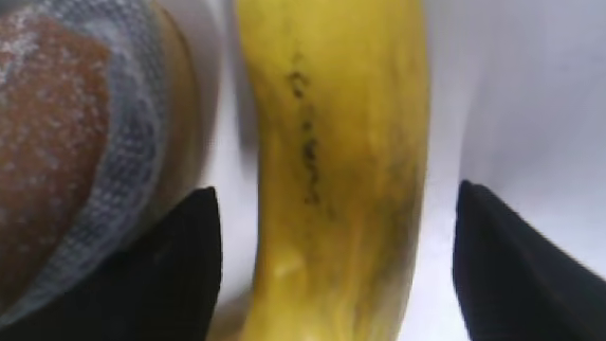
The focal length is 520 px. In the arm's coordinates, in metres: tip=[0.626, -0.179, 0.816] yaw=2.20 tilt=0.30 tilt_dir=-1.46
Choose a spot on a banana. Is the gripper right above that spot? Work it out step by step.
Banana: pixel (330, 5)
Where the gripper would land: (335, 223)
Error right in the image ≈ 0.003 m
Error up in the image ≈ 0.051 m
Image right, in the arm's axes = (cos(yaw), sin(yaw)) = (cos(2.20), sin(2.20)) = (-0.589, 0.808)
Image up, in the arm's axes = (-sin(yaw), cos(yaw)) = (-0.808, -0.589)
Move = error right * image right + error up * image up = 0.003 * (-0.589, 0.808) + 0.051 * (-0.808, -0.589) = (-0.043, -0.028) m
Goal = tip + move = (0.626, -0.179) + (-0.043, -0.028) = (0.583, -0.207) m
Length of the move = sqrt((-0.043)^2 + (-0.028)^2) = 0.051 m
Lined up (within 0.02 m)? 0.051 >= 0.02, so no
